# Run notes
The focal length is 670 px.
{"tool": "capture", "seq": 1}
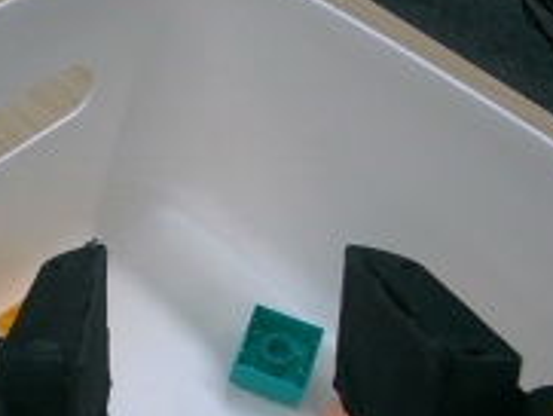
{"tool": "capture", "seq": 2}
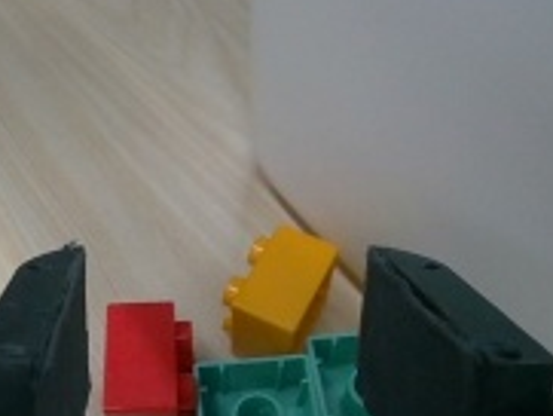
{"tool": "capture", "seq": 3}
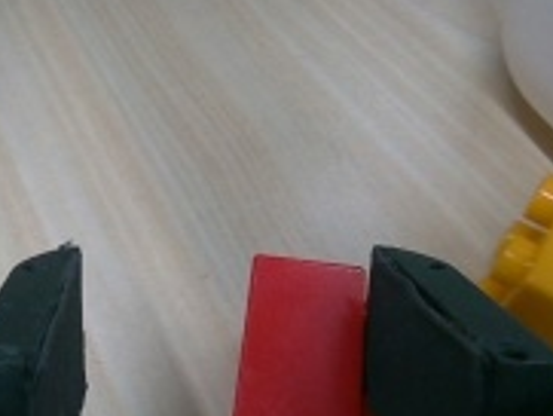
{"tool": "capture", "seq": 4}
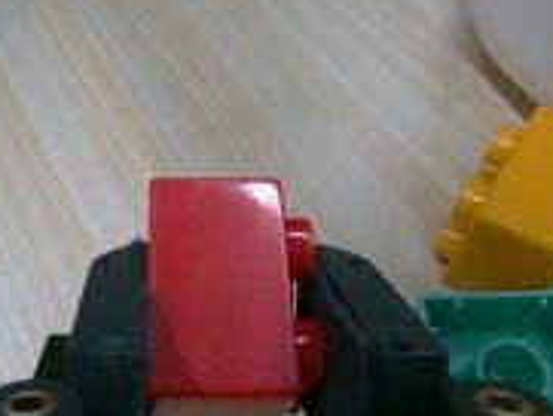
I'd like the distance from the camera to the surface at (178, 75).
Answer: Depth: 19.6 cm.
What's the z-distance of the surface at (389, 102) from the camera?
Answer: Somewhere near 19.1 cm.
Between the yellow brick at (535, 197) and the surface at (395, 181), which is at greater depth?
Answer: The surface at (395, 181), it's more distant.
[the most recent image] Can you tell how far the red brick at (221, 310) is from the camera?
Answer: 9.1 cm.
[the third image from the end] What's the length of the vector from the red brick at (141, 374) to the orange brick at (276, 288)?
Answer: It's about 4.4 cm.
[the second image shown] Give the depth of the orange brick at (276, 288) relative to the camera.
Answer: Approximately 18.5 cm.
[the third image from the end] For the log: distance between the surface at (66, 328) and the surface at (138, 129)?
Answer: It's about 19.4 cm.
